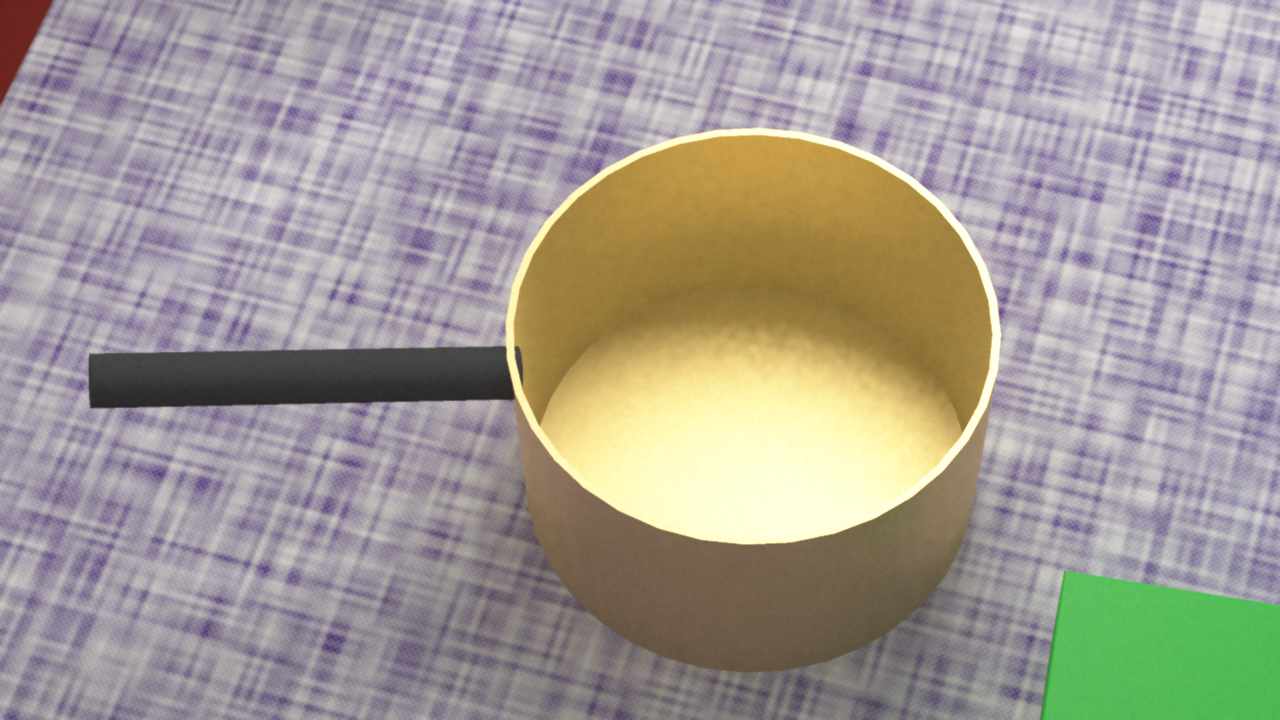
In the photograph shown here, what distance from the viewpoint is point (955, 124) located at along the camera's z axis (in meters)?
1.584

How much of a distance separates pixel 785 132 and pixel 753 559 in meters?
0.198

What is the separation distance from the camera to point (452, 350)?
1.384 m

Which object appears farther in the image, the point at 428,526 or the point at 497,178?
the point at 497,178

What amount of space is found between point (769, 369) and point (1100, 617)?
213 millimetres

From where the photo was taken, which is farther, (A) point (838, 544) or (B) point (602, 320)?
(B) point (602, 320)

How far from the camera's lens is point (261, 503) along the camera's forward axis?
1.483 meters

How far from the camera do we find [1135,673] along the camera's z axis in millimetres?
1357

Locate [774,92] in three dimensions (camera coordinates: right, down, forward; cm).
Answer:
(6.2, -12.4, 159.6)

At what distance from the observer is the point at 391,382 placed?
137.3cm

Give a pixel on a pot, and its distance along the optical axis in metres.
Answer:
[708,394], 1.504 metres

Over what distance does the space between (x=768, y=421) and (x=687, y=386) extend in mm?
40

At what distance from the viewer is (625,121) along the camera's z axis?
158.9 cm

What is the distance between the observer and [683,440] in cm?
149.2

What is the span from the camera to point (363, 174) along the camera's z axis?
1.576m

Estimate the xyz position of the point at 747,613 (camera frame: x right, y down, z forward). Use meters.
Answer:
(0.043, 0.102, 1.388)

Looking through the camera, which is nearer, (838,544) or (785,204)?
(838,544)

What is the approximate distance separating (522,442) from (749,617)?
4.63 inches
